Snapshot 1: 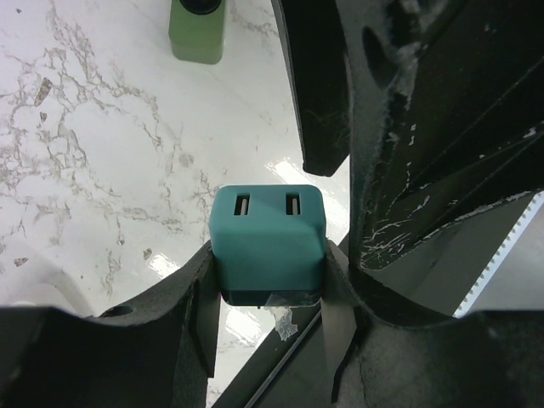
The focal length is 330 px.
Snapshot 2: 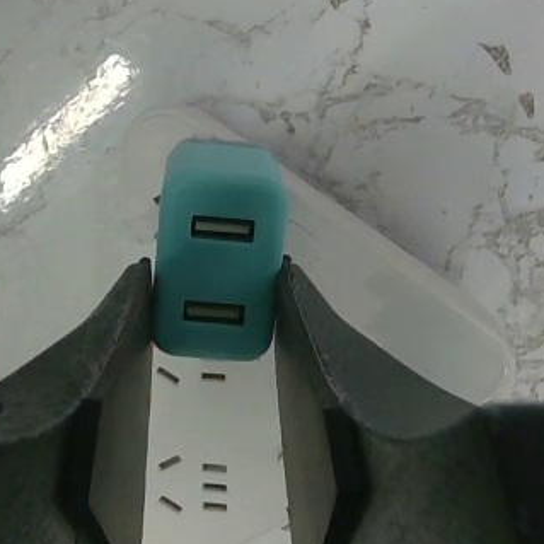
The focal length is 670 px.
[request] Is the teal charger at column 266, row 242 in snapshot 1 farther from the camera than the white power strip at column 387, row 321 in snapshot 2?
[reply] no
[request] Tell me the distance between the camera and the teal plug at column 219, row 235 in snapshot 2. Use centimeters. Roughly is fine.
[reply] around 13 centimeters
